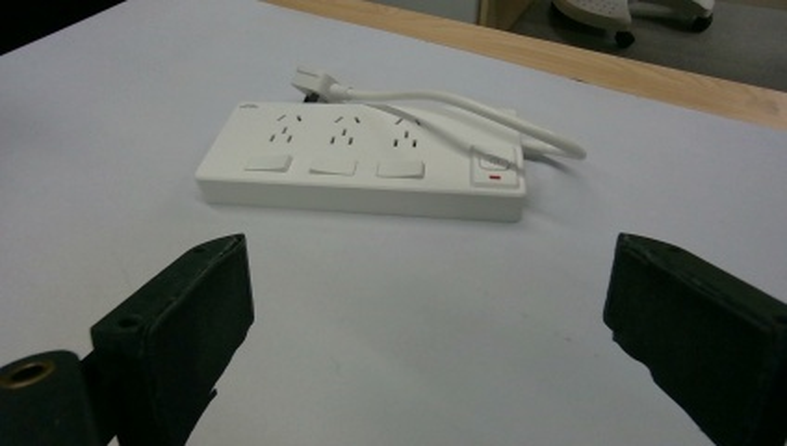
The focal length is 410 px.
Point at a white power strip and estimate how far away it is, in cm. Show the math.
Location: (325, 157)
Opposite edges: (212, 148), (523, 167)
Size in pixels = √((523 - 212)² + (167 - 148)²) = 312 px
Actual size ≈ 21.0 cm
Depth = focal length × actual size / size in pixels = 410 × 21.0 / 312 = 27.6 cm
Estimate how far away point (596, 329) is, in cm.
20.7
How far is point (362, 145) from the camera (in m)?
0.273
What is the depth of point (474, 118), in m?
0.288
